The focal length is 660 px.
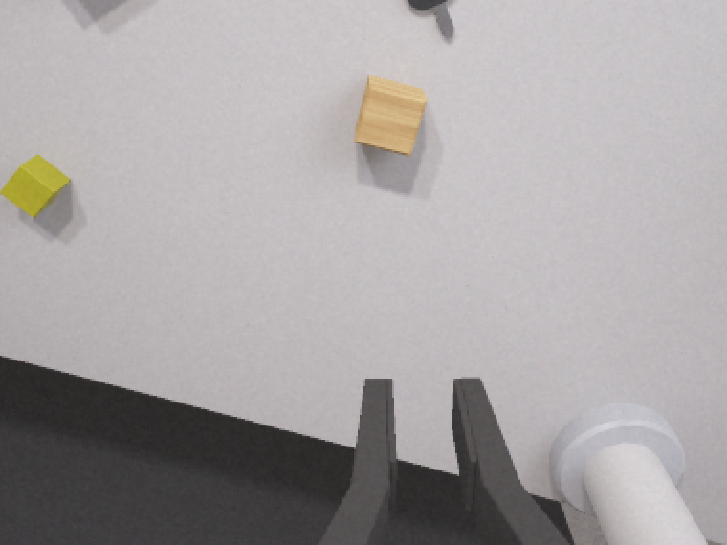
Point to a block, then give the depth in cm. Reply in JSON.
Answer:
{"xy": [389, 115], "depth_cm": 33.5}

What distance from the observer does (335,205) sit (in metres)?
0.390

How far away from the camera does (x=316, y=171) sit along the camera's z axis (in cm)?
38.1

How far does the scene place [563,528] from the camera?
0.886 metres

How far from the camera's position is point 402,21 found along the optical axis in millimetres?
343

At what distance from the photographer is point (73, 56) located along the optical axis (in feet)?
1.155

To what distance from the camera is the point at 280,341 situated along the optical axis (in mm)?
434

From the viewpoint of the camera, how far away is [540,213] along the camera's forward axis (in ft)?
1.286

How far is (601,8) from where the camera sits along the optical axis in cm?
33.9
